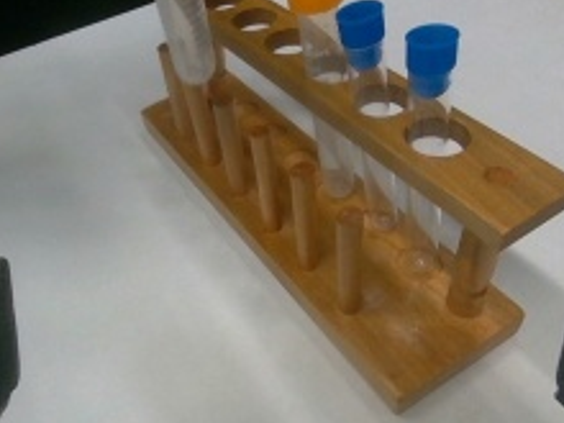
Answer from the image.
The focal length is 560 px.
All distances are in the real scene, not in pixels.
> Distance, the spot at pixel (190,334) to the spot at pixel (162,106)? Tell me briefly.
Roughly 16.4 cm in a straight line.
> How far is the spot at pixel (201,273) away from the spot at pixel (78,1)? Tell me briefly.
Roughly 83.3 cm.
> Which of these is closer to the viewer: the spot at pixel (78,1) or the spot at pixel (278,129)? Answer in a sentence.
It looks like the spot at pixel (278,129) is nearer.
> What's the z-distance of the spot at pixel (201,273) from the camera? Tell me briefly.
Approximately 27.9 cm.
